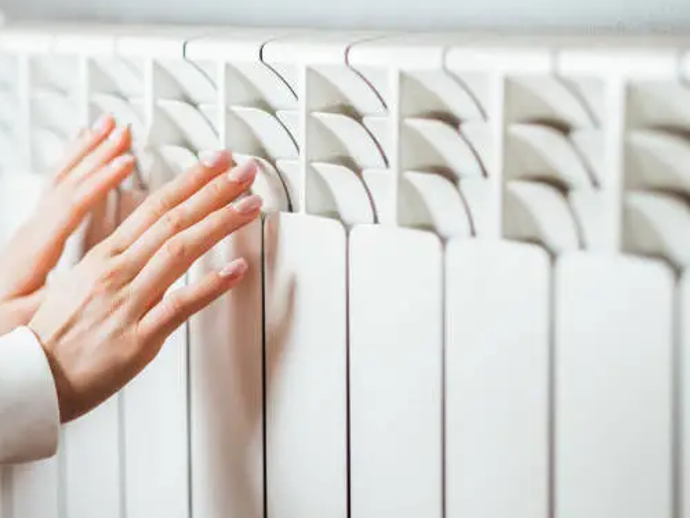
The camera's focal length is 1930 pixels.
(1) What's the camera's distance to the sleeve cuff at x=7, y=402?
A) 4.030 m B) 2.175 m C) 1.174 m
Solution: C
